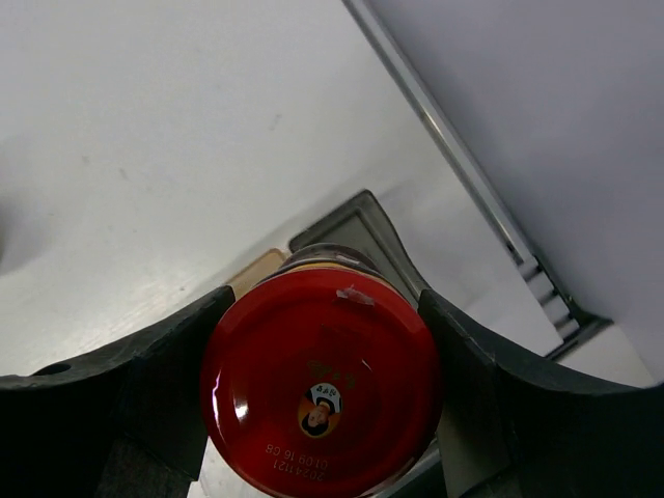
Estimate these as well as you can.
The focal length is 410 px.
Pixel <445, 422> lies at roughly 11.3 cm from the camera.
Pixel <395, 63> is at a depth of 40.5 cm.
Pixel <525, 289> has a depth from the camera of 39.6 cm.
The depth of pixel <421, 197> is 39.3 cm.
